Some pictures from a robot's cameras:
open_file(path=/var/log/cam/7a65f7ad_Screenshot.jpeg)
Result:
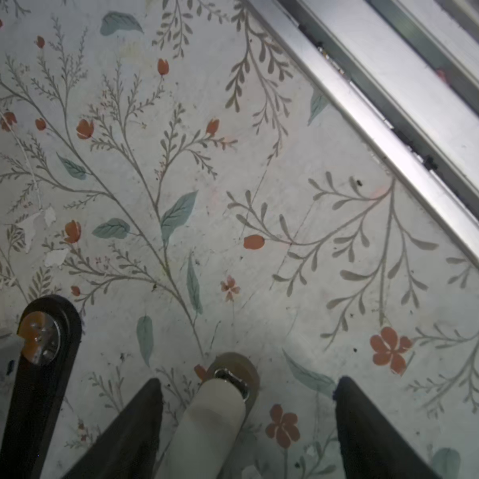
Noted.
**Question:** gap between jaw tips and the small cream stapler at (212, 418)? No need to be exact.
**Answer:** 2 centimeters

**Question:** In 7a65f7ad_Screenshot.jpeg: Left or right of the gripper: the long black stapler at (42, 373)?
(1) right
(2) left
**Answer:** 2

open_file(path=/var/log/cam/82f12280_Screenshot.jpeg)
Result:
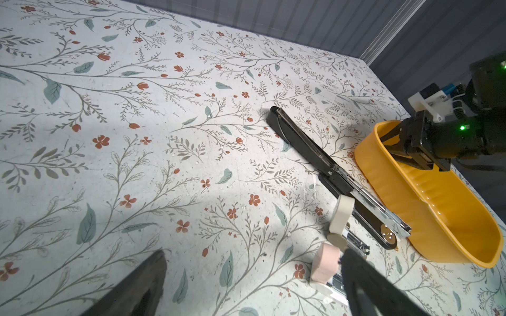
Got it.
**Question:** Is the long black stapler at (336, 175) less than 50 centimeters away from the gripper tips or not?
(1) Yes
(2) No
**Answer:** 1

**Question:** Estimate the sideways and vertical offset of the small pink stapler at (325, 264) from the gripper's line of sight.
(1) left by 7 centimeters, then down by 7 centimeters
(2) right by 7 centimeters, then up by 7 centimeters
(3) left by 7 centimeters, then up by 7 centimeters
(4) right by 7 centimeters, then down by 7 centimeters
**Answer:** 4

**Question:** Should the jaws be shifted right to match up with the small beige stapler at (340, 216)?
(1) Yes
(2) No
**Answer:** 1

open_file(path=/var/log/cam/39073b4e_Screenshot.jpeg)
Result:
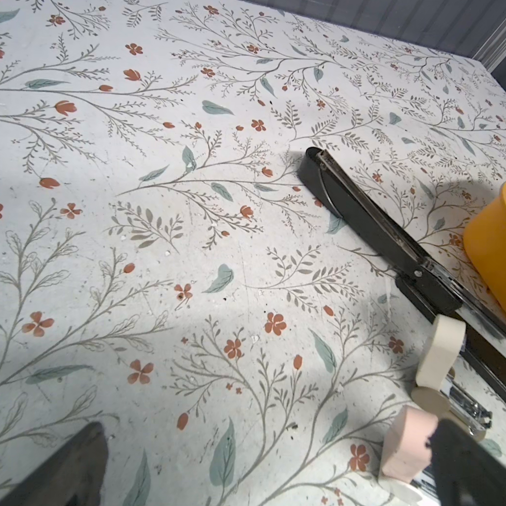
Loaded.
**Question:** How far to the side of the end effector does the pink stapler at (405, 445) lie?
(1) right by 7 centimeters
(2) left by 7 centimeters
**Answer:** 1

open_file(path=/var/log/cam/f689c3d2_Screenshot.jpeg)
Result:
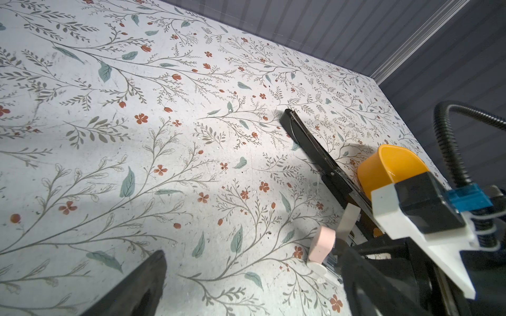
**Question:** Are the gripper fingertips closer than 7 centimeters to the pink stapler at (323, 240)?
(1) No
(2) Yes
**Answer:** 1

